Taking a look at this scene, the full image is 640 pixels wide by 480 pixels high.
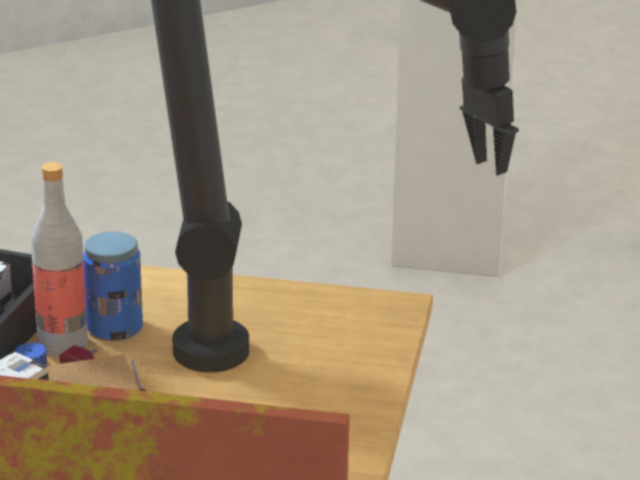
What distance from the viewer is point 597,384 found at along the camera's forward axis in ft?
13.274

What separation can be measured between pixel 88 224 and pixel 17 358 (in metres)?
2.197

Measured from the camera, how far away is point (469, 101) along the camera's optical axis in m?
2.504

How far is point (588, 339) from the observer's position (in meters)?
4.224

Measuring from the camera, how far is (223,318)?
2646 mm

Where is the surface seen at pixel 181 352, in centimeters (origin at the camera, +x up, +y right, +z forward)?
(-16.9, -20.8, 265.7)

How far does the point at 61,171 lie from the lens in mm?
2586

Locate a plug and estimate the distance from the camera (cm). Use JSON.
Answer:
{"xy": [76, 354], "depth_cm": 265.2}

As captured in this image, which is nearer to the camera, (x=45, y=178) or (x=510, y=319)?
(x=45, y=178)

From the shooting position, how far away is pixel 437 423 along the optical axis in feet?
12.779

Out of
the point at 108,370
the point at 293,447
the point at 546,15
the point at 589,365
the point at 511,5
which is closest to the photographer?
the point at 293,447

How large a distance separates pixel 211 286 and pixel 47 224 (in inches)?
10.14

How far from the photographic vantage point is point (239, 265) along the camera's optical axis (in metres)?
4.530

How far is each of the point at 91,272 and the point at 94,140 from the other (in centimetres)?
256.0

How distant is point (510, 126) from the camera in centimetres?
246.5

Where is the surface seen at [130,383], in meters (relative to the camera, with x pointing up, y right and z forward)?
(-0.207, -0.273, 2.552)

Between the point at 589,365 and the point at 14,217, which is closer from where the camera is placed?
the point at 589,365

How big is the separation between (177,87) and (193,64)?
41 mm

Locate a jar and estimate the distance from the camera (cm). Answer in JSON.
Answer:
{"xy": [113, 286], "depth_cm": 268.6}
